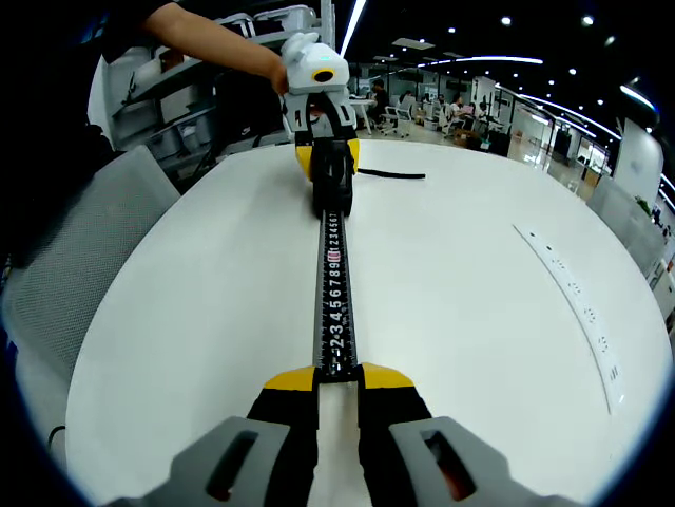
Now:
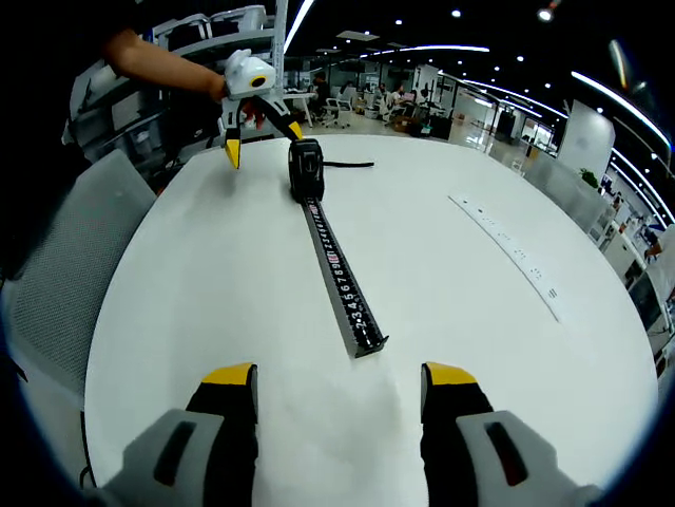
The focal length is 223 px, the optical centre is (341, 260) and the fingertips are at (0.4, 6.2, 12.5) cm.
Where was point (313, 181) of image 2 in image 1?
[338, 188]
